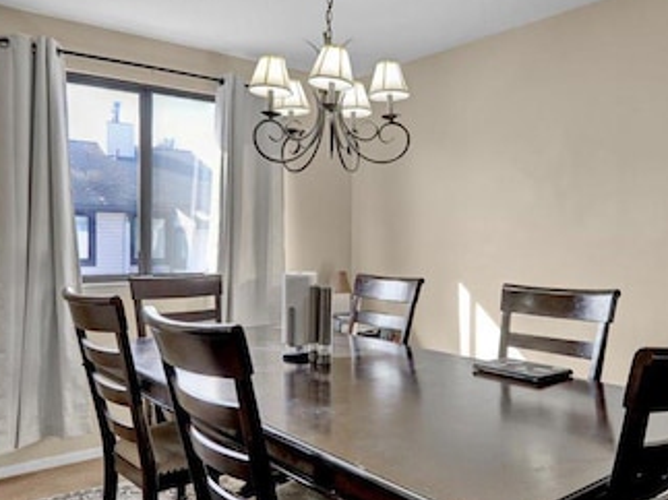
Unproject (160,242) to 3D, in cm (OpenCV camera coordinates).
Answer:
(-107, -5, 405)

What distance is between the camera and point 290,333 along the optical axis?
7.34 feet

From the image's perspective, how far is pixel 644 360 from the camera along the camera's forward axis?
102cm

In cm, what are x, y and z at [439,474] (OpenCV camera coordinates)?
(21, 44, 121)

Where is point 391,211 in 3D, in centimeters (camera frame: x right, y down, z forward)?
(44, -28, 450)

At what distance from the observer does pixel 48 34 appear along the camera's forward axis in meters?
3.58

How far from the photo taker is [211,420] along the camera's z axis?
58.5 inches

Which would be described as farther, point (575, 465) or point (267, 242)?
point (267, 242)

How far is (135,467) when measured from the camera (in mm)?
2274

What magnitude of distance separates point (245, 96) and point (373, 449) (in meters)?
3.17

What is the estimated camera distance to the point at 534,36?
11.3 feet

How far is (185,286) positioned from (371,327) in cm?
91

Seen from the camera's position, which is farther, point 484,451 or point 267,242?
point 267,242

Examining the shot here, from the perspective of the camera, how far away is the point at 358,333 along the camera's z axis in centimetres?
305

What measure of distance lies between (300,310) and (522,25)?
234 centimetres

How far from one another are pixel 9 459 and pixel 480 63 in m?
3.47

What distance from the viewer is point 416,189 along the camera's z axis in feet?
14.1

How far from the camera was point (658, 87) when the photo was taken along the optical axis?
2.86 meters

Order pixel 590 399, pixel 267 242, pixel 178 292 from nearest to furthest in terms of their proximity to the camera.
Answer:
pixel 590 399, pixel 178 292, pixel 267 242

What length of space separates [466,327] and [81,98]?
267 centimetres

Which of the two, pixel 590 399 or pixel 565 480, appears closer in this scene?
pixel 565 480

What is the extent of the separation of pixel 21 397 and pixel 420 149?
2772 millimetres

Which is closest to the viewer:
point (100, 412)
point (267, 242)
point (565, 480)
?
point (565, 480)
